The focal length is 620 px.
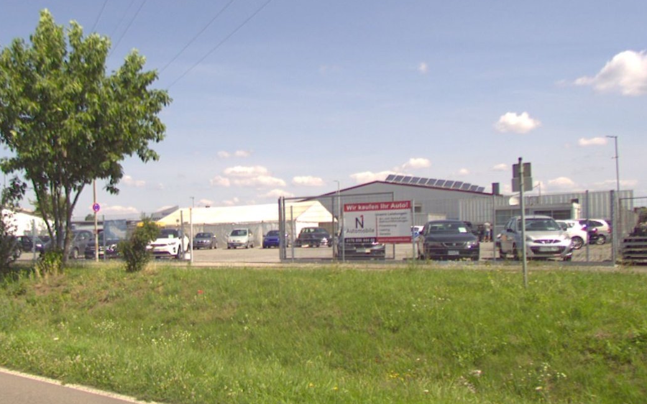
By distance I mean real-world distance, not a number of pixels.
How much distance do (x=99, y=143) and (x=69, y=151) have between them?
3.34 feet

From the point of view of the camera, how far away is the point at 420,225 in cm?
2158

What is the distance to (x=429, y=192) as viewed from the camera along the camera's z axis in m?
76.9

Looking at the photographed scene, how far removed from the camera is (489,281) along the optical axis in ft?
32.8

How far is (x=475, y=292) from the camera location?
9.42 m

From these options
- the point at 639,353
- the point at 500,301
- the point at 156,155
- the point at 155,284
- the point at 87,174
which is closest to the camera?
the point at 639,353

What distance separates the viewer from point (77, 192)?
1480 cm

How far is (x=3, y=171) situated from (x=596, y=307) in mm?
11905

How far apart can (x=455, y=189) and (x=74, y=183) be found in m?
65.3

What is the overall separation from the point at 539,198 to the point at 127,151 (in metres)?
55.2

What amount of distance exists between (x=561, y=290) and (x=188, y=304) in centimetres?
593

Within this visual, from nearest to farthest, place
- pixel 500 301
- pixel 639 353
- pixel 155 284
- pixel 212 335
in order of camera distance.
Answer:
pixel 639 353 < pixel 500 301 < pixel 212 335 < pixel 155 284

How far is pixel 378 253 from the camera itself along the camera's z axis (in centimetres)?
2331

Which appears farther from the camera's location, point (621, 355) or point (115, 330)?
point (115, 330)

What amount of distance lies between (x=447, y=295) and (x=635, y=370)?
286 centimetres

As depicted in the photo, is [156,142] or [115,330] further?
[156,142]

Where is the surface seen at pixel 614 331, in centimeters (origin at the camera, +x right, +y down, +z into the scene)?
(317, 142, 754)

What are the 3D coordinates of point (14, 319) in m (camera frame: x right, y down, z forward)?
(-5.66, 2.08, 10.55)

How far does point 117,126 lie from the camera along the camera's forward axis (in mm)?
14288

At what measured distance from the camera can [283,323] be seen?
932 centimetres

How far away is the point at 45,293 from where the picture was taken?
13.5 meters

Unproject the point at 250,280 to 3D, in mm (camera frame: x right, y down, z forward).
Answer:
(-1391, 1442, 11689)

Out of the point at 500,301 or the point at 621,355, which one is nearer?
the point at 621,355
